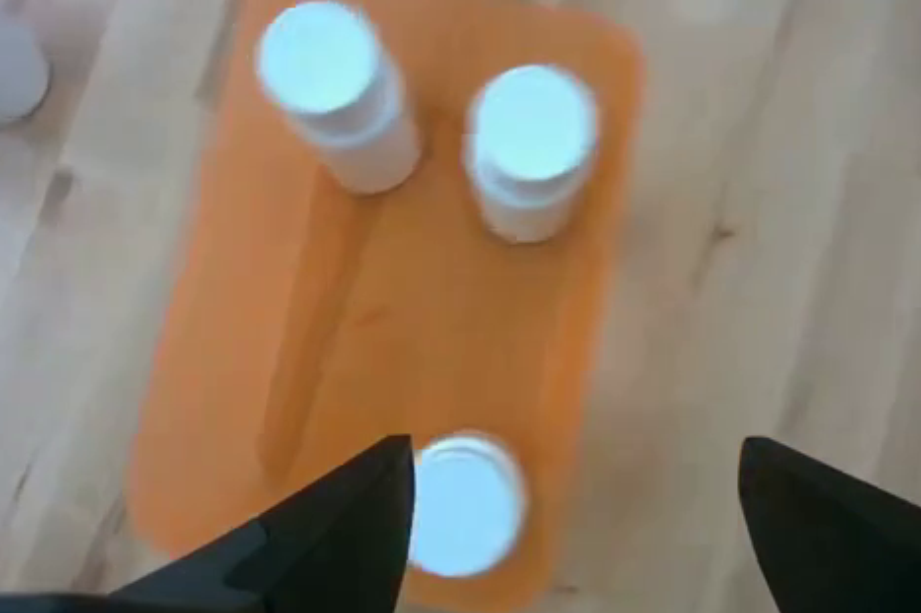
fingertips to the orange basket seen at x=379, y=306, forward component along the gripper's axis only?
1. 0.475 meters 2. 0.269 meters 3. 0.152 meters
3
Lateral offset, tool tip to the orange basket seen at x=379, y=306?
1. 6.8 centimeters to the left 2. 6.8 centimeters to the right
1
